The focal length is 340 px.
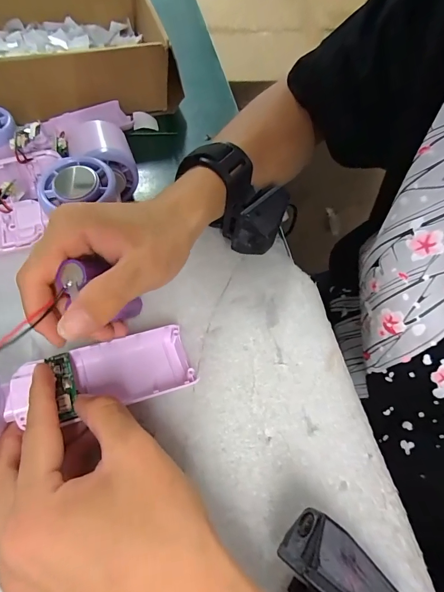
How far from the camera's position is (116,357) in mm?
222

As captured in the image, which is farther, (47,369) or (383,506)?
(383,506)

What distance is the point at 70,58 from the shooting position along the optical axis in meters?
0.29

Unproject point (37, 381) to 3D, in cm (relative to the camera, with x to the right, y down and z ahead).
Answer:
(-9.8, 4.4, 17.0)

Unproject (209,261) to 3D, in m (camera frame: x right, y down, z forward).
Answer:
(-0.015, -0.029, 0.283)

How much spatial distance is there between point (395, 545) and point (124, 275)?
20.5 centimetres

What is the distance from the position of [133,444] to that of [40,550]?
0.161 ft

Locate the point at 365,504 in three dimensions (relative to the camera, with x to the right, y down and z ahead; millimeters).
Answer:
(76, 116, 213)

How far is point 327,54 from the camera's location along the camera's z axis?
288 millimetres

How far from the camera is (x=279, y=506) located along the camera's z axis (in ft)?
0.67

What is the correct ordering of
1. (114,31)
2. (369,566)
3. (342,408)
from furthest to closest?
(114,31) > (342,408) > (369,566)

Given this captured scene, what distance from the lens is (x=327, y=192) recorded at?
2.996ft

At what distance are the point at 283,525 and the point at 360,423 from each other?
3.09 inches

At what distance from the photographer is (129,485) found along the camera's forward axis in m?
0.14

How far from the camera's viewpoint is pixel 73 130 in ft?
1.08

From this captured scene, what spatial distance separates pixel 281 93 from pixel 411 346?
9.38 inches

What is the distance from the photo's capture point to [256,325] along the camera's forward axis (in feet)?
0.84

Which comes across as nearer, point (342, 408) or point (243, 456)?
point (243, 456)

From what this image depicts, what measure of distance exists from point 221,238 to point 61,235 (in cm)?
15.1

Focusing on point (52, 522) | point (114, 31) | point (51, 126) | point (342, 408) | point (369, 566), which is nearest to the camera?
point (52, 522)

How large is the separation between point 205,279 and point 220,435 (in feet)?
0.38

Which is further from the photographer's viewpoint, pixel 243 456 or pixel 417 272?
pixel 417 272

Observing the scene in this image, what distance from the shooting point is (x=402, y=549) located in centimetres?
20.8
